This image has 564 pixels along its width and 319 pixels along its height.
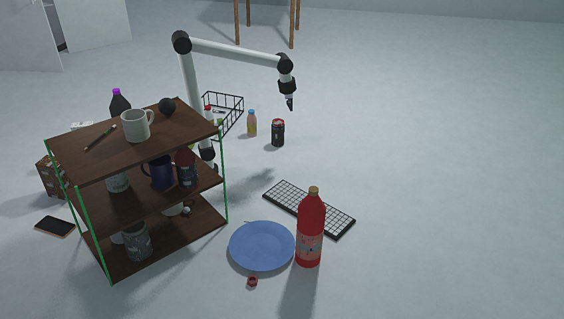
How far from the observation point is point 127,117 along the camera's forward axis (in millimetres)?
1244

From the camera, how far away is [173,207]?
60.38 inches

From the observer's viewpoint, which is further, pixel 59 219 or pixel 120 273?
pixel 59 219

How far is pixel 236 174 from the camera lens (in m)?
1.779

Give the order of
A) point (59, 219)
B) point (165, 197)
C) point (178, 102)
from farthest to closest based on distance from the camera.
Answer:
point (59, 219) → point (178, 102) → point (165, 197)

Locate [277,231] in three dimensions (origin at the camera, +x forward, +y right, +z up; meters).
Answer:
(1.505, -0.016, -0.260)

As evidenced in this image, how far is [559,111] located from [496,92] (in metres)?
0.336

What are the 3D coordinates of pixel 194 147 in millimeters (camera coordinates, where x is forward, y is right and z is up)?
(1933, -405, 57)

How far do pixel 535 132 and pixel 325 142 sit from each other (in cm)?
107.0

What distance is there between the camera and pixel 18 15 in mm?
2331

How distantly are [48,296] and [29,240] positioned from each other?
0.909ft

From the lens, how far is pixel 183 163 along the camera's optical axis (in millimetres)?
1293

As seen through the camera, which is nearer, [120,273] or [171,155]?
[120,273]

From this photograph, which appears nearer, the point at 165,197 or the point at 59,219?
the point at 165,197

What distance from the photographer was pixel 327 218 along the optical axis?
5.094 ft

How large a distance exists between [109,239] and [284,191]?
2.184 ft

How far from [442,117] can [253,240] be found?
4.247ft

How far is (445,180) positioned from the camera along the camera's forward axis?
5.824 ft

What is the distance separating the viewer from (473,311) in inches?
50.09

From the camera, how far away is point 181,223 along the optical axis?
152.5cm

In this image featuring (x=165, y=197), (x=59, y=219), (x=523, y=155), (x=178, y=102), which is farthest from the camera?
(x=523, y=155)

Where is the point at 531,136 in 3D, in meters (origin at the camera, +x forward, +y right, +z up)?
(2.063, 1.235, 0.114)

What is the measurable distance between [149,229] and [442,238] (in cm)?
105.6
